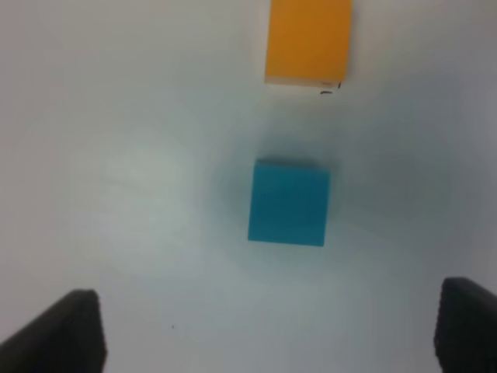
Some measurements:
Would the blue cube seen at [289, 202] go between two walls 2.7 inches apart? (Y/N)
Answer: Y
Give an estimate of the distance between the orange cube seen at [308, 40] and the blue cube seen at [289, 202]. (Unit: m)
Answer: ~0.080 meters
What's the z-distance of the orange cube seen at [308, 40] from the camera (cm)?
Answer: Maybe 22.8 centimeters.
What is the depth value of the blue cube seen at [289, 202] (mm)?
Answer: It's roughly 240 millimeters from the lens.
